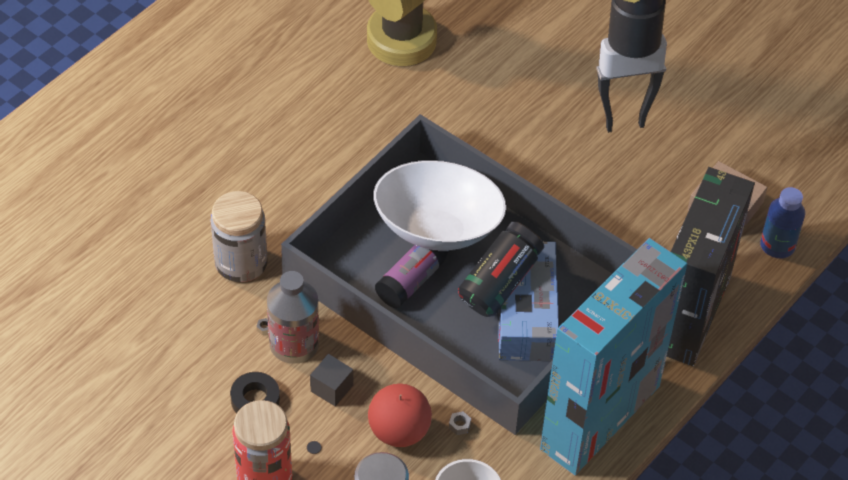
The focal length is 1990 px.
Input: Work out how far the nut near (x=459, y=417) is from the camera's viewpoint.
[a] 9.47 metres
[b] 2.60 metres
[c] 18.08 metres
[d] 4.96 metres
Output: b
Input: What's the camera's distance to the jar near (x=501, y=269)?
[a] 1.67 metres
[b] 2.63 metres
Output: b
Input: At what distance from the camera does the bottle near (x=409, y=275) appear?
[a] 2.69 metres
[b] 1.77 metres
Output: a
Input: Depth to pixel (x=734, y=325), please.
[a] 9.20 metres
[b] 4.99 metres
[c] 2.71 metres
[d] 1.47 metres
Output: c
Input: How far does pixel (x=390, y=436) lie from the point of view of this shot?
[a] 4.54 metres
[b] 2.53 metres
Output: b
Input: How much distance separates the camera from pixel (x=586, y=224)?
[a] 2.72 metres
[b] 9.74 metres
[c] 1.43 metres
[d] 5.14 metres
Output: a
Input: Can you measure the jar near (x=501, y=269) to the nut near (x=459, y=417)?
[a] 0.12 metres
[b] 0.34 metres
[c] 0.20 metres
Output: c
